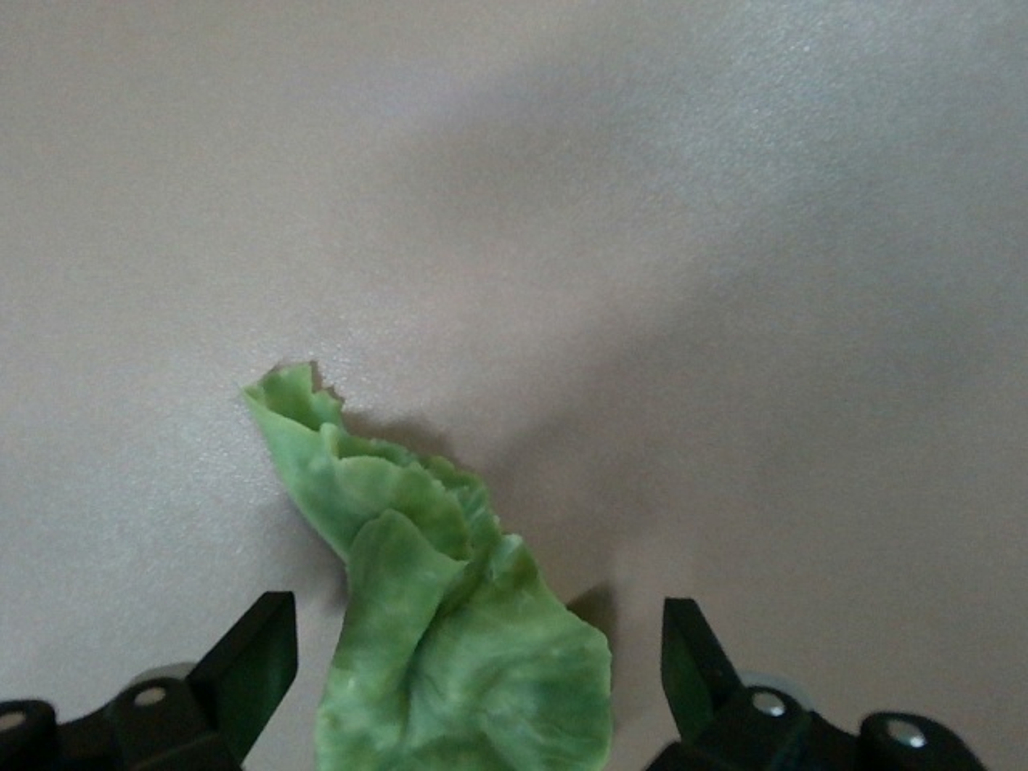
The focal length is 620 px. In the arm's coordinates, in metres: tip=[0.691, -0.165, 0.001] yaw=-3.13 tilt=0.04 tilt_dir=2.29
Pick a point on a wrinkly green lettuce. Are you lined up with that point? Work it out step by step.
Wrinkly green lettuce: pixel (461, 670)
Spot straight below the gripper: (479, 627)
Error right in the image ≈ -0.004 m
Error up in the image ≈ -0.005 m
Image right, in the arm's axes = (cos(yaw), sin(yaw)) = (cos(-3.13), sin(-3.13)) = (-1.000, -0.012)
Image up, in the arm's axes = (-sin(yaw), cos(yaw)) = (0.012, -1.000)
Move = error right × image right + error up × image up = -0.004 × (-1.000, -0.012) + (-0.005) × (0.012, -1.000) = (0.004, 0.005) m
Goal = tip + move = (0.691, -0.165) + (0.004, 0.005) = (0.695, -0.160) m
Distance to move = √(0.004² + 0.005²) = 0.006 m
Lined up (within 0.02 m)? 0.006 < 0.02, so yes
